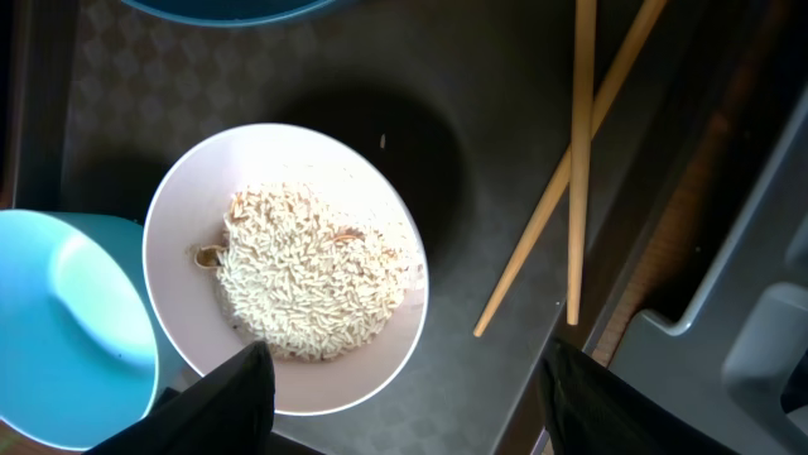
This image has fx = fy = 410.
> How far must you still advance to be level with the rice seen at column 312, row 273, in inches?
3.7 inches.
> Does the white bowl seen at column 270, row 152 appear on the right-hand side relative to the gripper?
No.
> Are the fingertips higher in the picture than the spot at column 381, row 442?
Yes.
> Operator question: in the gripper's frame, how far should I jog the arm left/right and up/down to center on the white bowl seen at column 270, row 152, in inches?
Left 2.2 inches / up 1.0 inches.
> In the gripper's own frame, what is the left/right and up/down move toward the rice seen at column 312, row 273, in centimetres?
Left 4.2 centimetres / down 2.9 centimetres.
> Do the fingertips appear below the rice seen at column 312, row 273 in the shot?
Yes.
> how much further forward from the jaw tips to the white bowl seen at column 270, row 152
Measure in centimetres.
10.2 centimetres.
